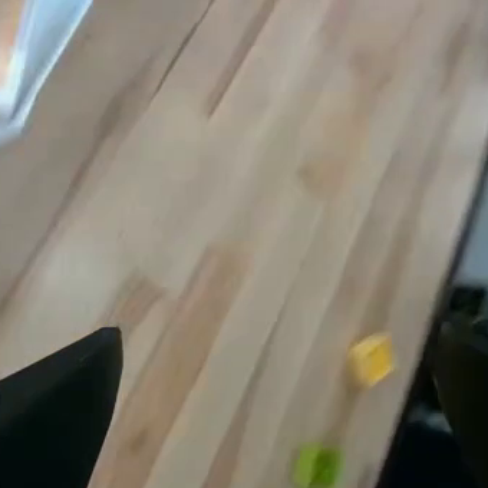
[request] Grasp planning: width of the yellow cube?
[reply] Around 41 mm across.
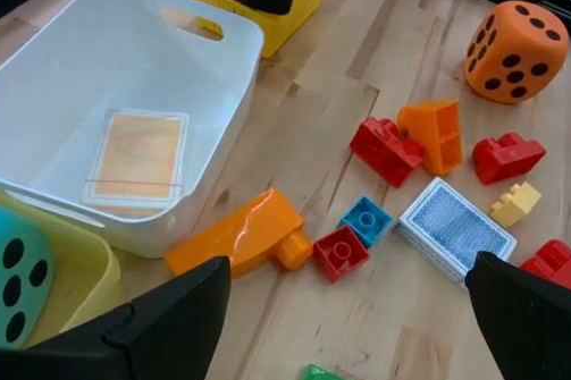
[request] Grasp planning: width of the small red block at pixel (339, 252)?
[reply] Around 38 mm across.
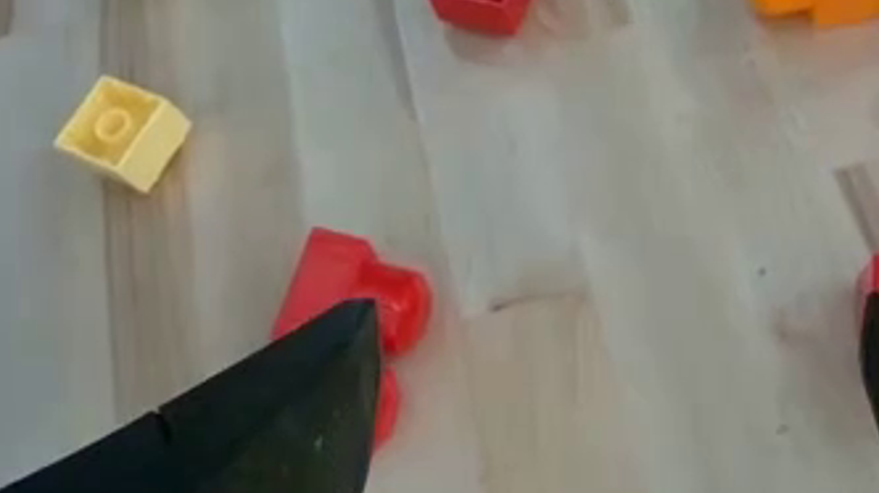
[request] Grasp planning: width of the yellow block?
[reply] Around 38 mm across.
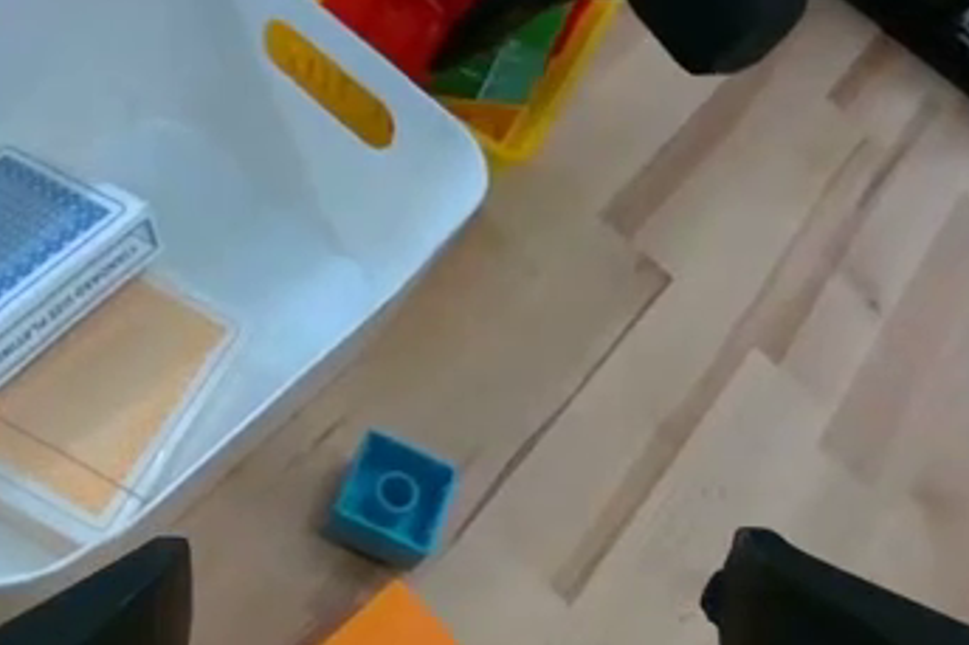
[request] Grasp planning: width of the small blue block?
[reply] Around 34 mm across.
